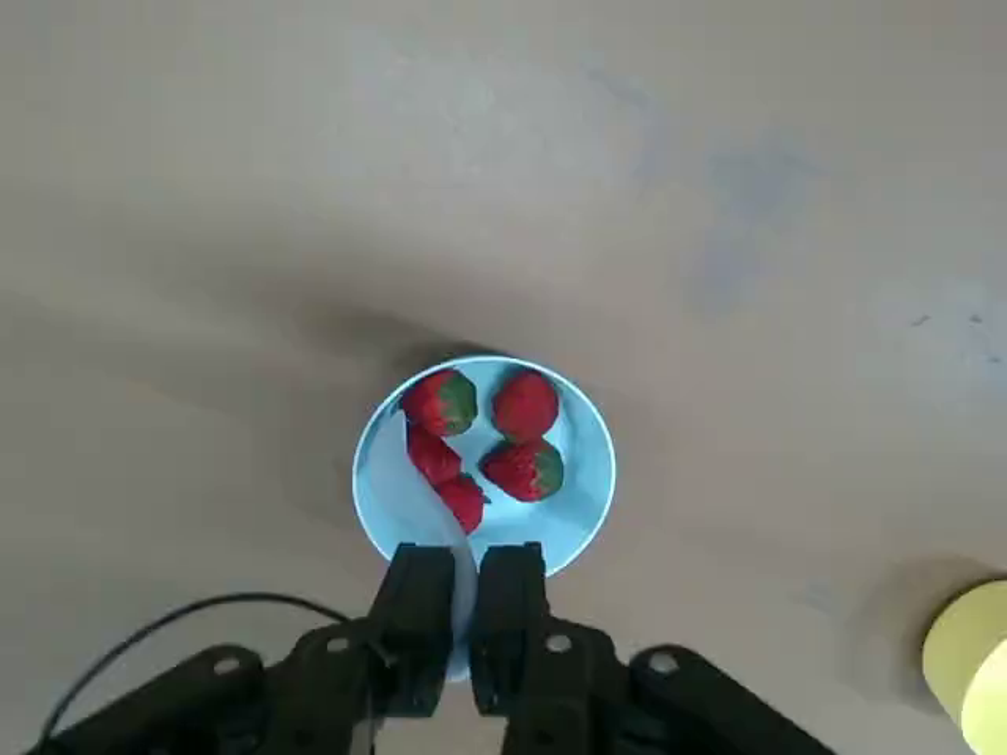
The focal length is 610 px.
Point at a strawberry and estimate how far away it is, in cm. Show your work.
Position in the image: (524, 406)
Opposite edges: (503, 434), (547, 379)
Size in the image = sqrt((547 - 503)**2 + (434 - 379)**2) = 70 px
True size ~ 3.4 cm
Depth = focal length * true size / size in the image = 610 * 3.4 / 70 = 29.6 cm
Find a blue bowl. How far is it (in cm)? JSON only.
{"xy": [587, 475], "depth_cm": 29.9}
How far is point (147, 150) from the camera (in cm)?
26.0
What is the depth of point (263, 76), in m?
0.257
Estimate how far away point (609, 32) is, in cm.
27.0
